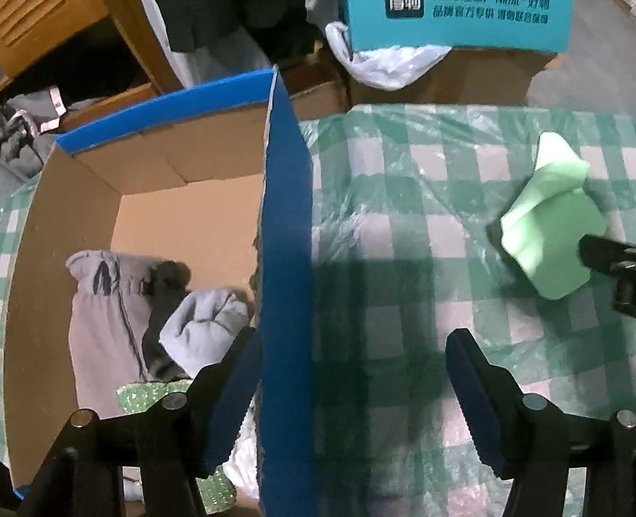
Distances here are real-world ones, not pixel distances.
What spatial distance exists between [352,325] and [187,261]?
0.153 metres

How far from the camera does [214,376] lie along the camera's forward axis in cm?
8.8

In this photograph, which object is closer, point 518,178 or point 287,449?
point 287,449

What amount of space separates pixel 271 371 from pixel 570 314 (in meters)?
0.233

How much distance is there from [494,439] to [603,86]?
1176mm

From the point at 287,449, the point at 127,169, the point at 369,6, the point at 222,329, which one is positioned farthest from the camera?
the point at 369,6

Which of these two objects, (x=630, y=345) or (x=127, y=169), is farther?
(x=127, y=169)

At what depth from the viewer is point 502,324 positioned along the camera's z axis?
0.223 meters

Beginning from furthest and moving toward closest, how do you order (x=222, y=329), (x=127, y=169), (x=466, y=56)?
1. (x=466, y=56)
2. (x=127, y=169)
3. (x=222, y=329)

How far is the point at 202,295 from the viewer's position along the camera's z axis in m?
0.210

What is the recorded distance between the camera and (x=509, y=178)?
25.6 cm

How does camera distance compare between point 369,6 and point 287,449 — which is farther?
point 369,6

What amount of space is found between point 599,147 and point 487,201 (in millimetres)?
152

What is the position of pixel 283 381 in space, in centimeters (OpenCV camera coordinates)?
(-1.7, 5.9, 15.7)

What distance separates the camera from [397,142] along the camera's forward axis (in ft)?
0.888

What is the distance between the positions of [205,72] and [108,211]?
43.2 centimetres

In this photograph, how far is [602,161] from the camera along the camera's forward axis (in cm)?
24.0

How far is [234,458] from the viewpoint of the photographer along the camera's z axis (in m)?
0.184

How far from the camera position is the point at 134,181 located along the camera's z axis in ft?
0.987

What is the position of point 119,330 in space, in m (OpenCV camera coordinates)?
(-0.153, 0.056, 0.228)

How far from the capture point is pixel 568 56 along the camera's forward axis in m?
0.732

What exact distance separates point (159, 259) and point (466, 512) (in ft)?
1.060

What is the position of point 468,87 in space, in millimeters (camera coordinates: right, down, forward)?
(241, -280, 471)
